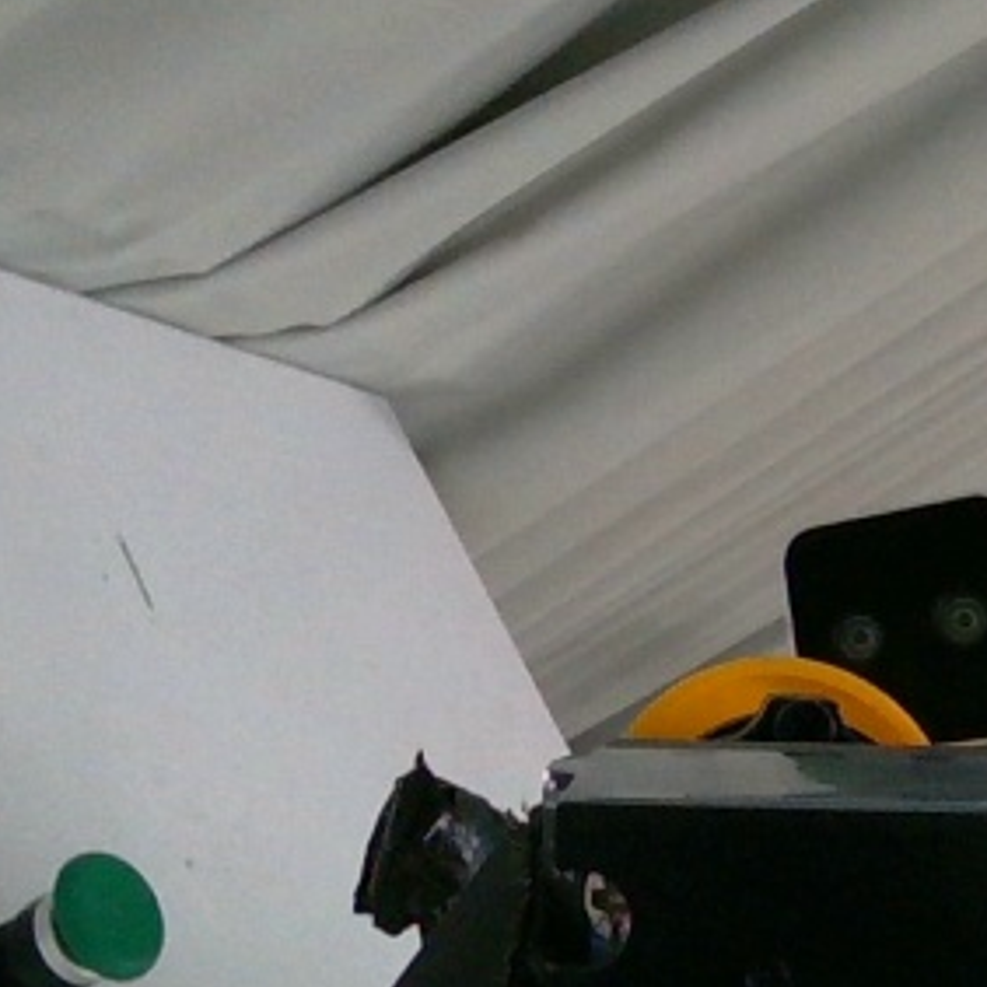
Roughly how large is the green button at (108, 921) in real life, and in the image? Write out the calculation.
Actual span ≈ 3.4 cm
Edges: (108, 855), (108, 978)
Apparent span = 978 - 855 = 123 px
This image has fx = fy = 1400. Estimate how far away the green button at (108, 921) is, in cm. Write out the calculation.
Distance from the camera = focal length * actual span / apparent span = 1400 * 3.4 / 123 = 38.7 cm
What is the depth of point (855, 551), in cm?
23.5
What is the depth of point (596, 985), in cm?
8.0
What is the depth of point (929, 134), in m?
0.92
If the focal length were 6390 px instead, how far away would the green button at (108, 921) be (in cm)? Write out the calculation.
Distance from the camera = focal length * actual span / apparent span = 6390 * 3.4 / 123 = 176.6 cm
